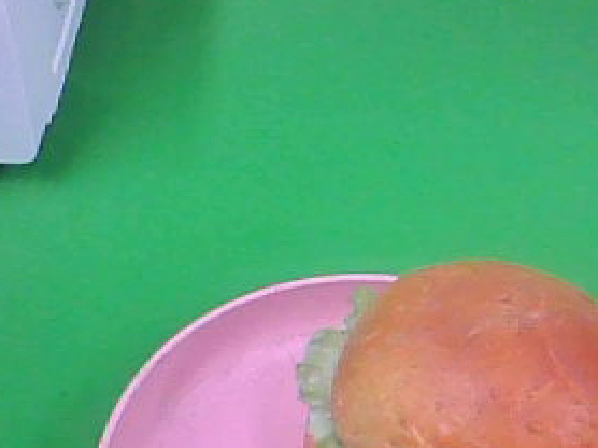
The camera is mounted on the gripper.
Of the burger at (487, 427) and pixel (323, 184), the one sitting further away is pixel (323, 184).
